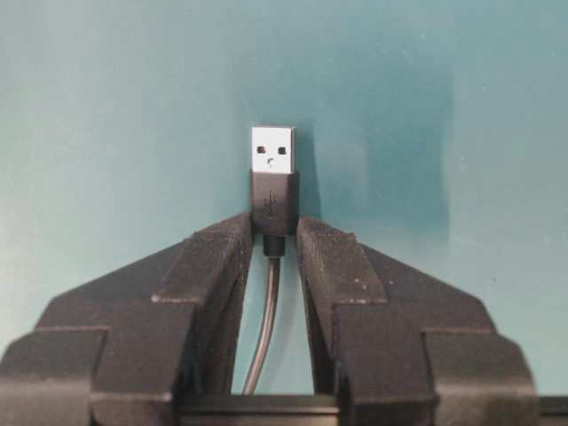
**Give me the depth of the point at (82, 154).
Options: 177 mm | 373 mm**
177 mm

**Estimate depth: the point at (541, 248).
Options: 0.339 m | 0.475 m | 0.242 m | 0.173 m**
0.173 m

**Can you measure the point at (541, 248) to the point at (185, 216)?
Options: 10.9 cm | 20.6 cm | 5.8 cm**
10.9 cm

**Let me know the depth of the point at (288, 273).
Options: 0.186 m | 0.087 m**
0.186 m

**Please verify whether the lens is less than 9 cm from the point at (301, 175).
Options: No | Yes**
No

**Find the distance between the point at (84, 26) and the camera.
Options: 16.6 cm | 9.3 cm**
16.6 cm

